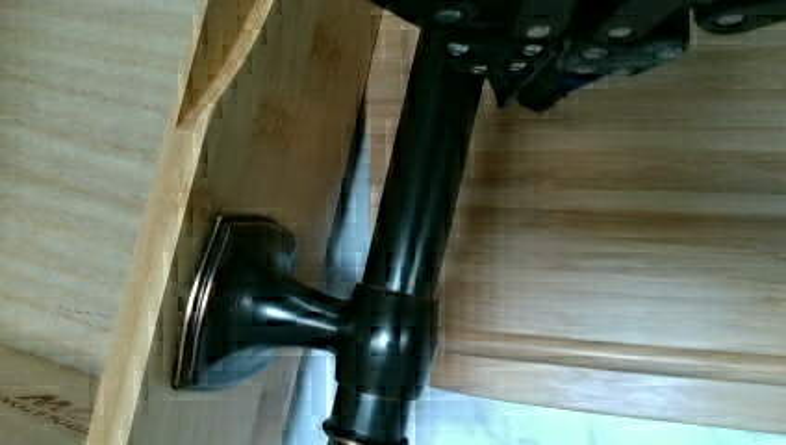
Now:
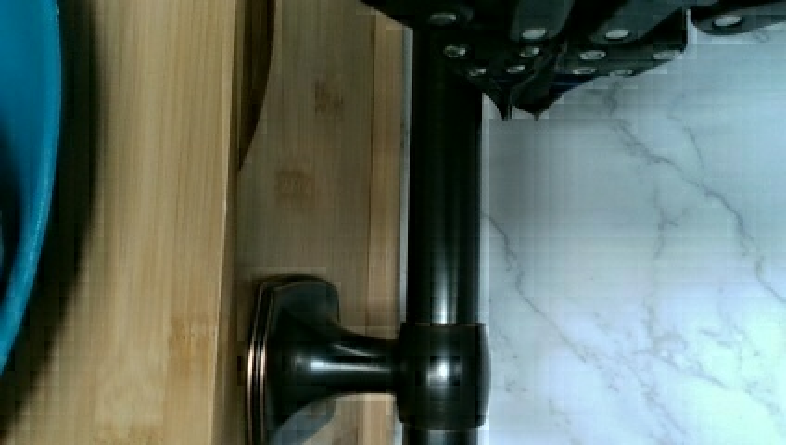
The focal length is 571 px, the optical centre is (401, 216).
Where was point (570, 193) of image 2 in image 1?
[104, 117]
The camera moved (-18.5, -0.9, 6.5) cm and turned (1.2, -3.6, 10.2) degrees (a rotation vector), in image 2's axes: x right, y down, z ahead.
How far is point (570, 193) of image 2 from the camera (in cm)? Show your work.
Match in image 1: (104, 117)
Lens distortion: small
Without the rotation = (104, 117) rotated by (-1.2, 3.6, -10.2) degrees = (137, 181)
Parallax in x = 137 - 570 = -433 px
Pixels from centre = 137 - 401 = -264 px
Depth = (focal length * move right - pixels from centre * move ahead) / parallax = (571 * (-18.5) - (-264) * 6.5) / (-433) = (-10563.5 - (-1716)) / (-433) = -8847.5 / (-433) = 20.4 cm
